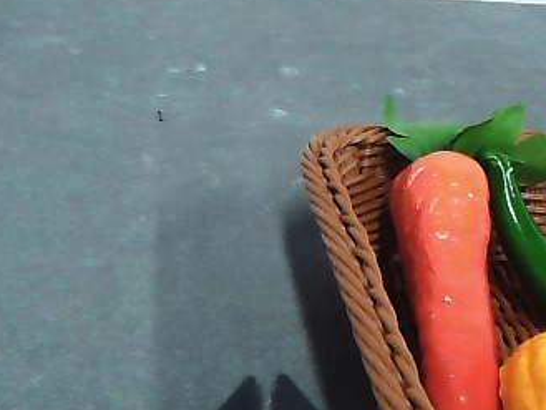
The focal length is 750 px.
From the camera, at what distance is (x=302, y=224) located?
0.390 metres

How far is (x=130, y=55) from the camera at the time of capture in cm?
55.9

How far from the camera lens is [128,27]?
60.8 centimetres

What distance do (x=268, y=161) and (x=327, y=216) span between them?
17.2 centimetres

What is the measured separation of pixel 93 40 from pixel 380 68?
221 millimetres

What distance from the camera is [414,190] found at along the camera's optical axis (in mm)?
303

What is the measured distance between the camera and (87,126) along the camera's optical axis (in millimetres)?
456

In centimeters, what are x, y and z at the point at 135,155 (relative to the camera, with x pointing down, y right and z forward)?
(-2.9, -7.9, 43.4)

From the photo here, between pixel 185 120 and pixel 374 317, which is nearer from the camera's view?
pixel 374 317

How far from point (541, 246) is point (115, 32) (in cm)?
39.5

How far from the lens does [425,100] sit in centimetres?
54.5

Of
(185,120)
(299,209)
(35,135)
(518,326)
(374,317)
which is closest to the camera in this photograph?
(374,317)

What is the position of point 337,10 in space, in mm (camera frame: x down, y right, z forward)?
(-180, 60, 699)

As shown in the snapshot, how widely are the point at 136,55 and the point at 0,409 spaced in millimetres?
343

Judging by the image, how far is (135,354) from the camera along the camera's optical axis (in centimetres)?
30.1

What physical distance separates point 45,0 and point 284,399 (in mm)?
592

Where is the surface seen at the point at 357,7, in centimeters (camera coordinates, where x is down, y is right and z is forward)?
(-18.7, 8.0, 71.6)

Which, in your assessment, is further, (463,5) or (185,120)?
(463,5)

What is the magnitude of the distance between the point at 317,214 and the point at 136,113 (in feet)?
0.755

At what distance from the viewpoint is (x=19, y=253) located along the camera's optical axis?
347mm

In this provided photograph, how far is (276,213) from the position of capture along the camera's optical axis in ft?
1.302

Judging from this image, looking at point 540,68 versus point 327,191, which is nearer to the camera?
point 327,191

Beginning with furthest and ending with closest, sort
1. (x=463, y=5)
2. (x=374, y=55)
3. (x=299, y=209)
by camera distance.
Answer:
(x=463, y=5), (x=374, y=55), (x=299, y=209)
